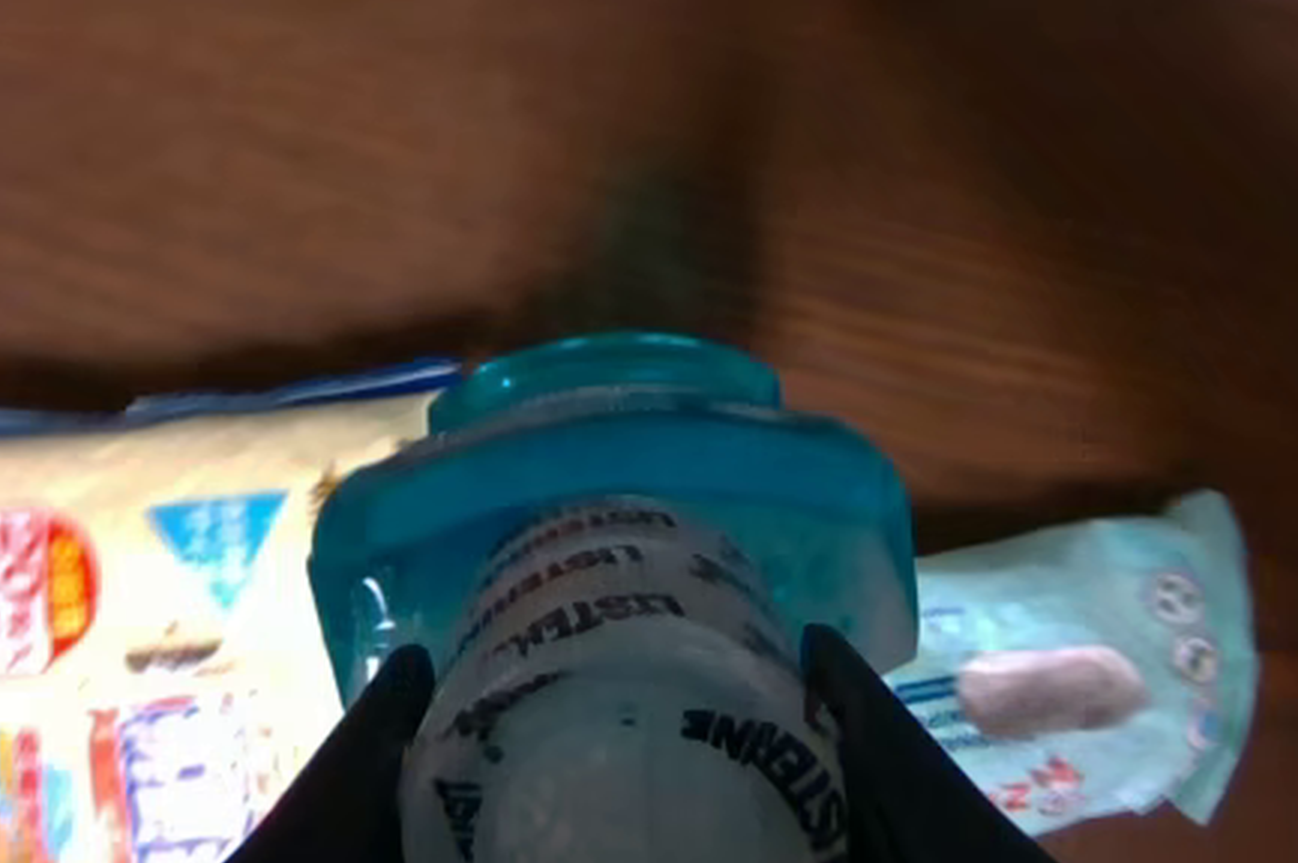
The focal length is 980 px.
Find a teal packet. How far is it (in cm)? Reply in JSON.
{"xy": [1074, 684], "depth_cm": 23.5}
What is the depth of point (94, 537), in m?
0.22
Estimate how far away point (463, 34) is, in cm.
26.4
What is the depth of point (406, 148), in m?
0.26
